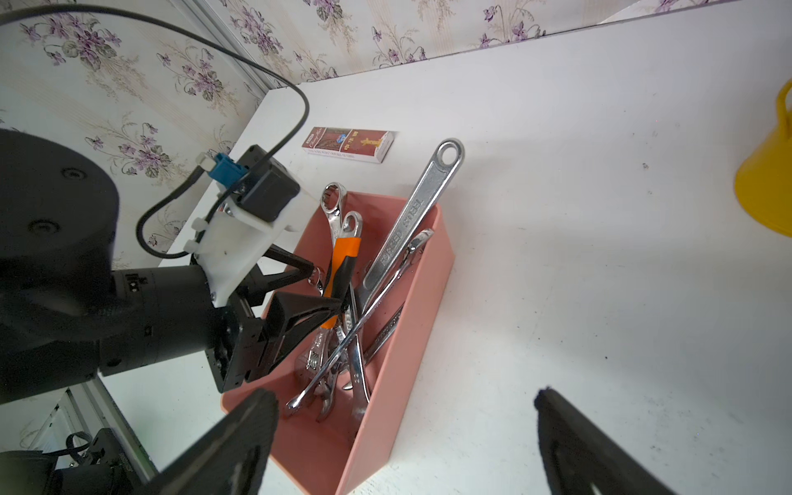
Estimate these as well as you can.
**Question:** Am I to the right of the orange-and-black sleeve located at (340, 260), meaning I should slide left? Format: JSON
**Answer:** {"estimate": true}

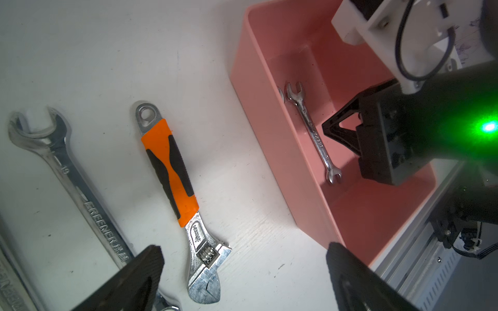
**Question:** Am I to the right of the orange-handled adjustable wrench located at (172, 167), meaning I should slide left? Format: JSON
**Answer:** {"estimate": true}

